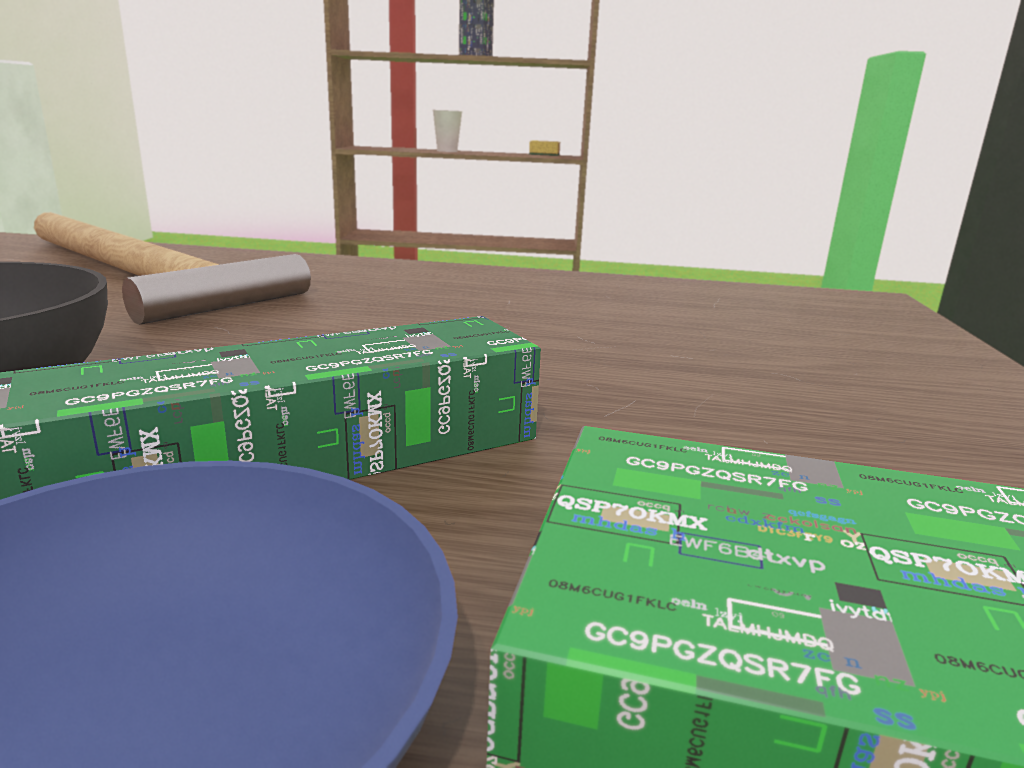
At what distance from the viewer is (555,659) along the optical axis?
0.416ft

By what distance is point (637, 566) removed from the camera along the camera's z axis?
15.3cm

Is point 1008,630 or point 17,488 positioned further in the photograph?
point 17,488

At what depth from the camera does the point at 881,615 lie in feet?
0.463

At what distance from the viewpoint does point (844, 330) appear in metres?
0.453

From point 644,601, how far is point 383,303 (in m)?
0.359

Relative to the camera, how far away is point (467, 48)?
196.7cm

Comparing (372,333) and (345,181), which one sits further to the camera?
(345,181)

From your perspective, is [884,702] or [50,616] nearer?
[884,702]

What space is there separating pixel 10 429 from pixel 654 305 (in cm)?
38.9

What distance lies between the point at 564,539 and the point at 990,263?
5.470 feet

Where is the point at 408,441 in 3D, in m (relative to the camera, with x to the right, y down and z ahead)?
(-0.037, 0.021, 0.255)

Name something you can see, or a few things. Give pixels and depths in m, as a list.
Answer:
- hammer (181,285): 0.410 m

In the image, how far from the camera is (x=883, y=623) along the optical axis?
0.139 m

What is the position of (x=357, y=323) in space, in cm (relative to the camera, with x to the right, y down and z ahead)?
(-9.3, -3.6, 42.5)

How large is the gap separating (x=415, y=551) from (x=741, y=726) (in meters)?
0.077

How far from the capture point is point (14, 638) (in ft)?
0.526

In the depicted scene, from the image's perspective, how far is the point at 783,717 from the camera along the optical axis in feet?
0.388
